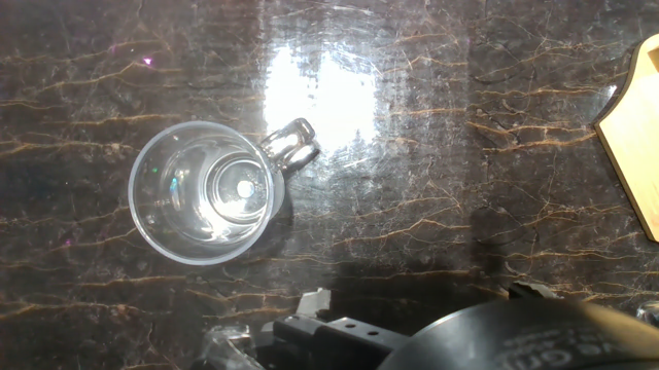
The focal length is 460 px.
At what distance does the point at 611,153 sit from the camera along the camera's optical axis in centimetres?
41.6

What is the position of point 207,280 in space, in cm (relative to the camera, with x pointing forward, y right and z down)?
(42.6, -11.8, 8.4)

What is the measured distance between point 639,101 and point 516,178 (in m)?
0.125

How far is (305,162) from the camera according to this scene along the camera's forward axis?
0.423 meters

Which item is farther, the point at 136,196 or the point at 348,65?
the point at 348,65

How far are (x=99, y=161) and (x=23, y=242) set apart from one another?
10.2cm

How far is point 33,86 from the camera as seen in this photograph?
423mm

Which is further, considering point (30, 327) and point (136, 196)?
point (30, 327)

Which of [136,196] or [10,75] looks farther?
[10,75]

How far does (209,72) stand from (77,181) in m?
0.155

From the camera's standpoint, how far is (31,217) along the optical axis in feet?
1.397

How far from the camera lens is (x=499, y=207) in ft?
1.387

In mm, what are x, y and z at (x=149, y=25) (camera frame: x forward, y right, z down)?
(420, -167, -146)

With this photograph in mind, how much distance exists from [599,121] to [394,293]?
0.238 metres

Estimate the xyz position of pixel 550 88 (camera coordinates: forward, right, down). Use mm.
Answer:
(420, 192, -89)

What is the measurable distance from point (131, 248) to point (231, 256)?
0.591 feet

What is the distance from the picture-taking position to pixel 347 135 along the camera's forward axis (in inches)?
16.61

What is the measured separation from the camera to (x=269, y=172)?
0.319m

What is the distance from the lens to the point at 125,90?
1.386 ft

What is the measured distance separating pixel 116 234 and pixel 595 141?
441 mm

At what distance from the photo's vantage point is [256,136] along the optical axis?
422 millimetres
